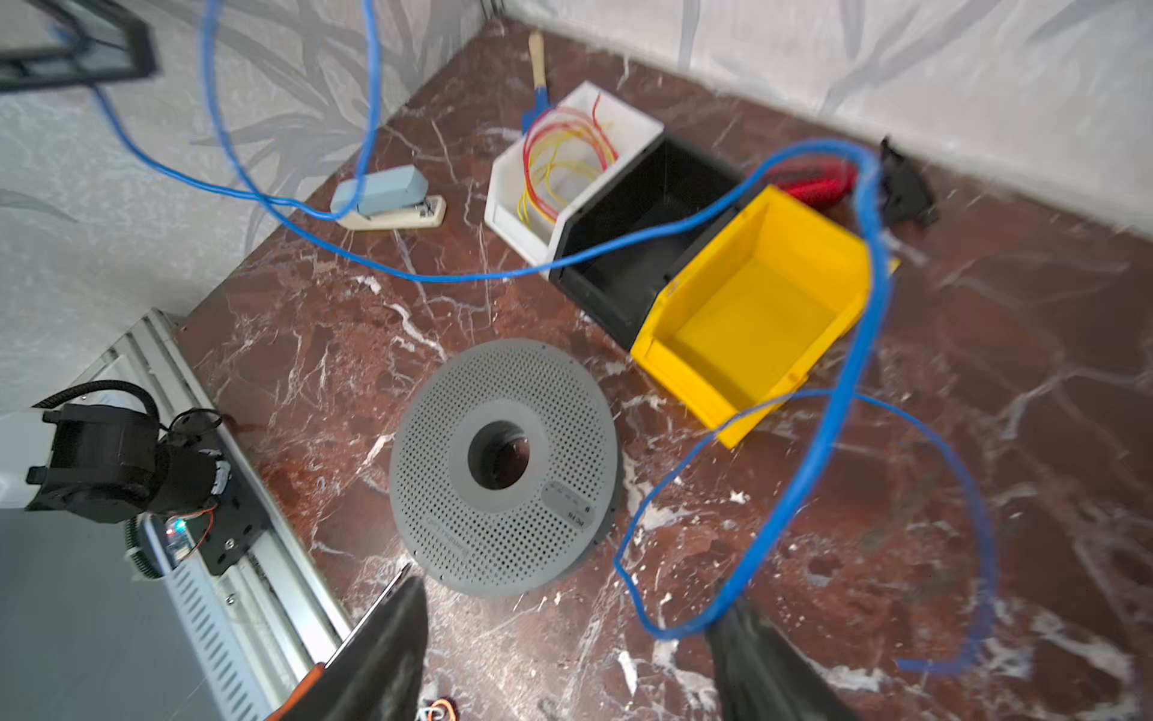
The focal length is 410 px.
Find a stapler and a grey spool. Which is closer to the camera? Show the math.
Stapler: pixel (394, 206), depth ≈ 51.9 cm
Grey spool: pixel (494, 539), depth ≈ 31.5 cm
Comparison: 31.5 < 51.9
Answer: grey spool
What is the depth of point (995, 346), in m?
0.35
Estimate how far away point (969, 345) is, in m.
0.35
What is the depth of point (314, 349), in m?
0.51
